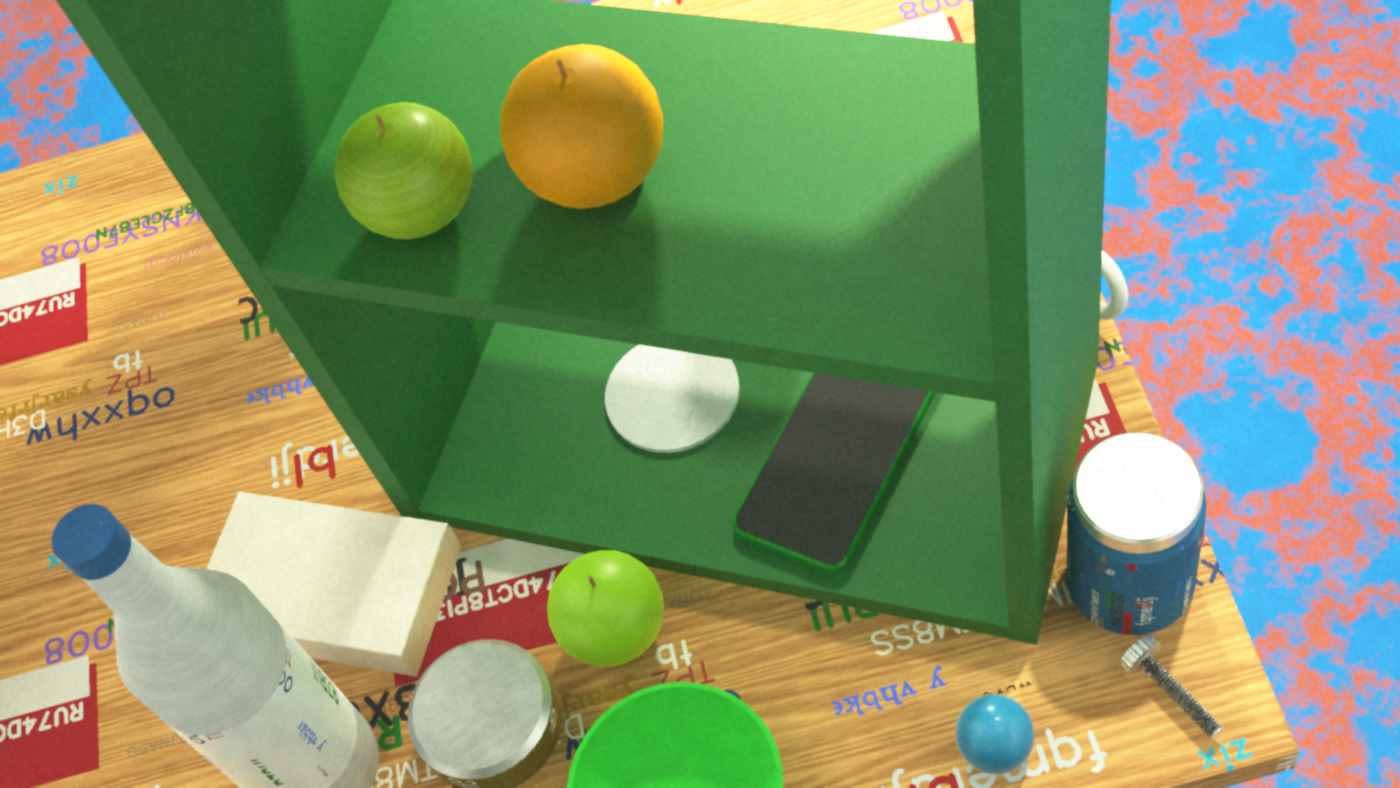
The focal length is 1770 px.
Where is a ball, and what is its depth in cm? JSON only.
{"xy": [995, 734], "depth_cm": 94.3}
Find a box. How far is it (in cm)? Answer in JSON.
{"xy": [342, 577], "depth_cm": 107.4}
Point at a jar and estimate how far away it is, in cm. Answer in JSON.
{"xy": [1134, 533], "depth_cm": 90.8}
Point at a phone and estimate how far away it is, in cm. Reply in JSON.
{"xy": [830, 469], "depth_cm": 106.4}
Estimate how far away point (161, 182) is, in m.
1.318
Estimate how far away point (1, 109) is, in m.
2.669
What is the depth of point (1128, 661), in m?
0.976
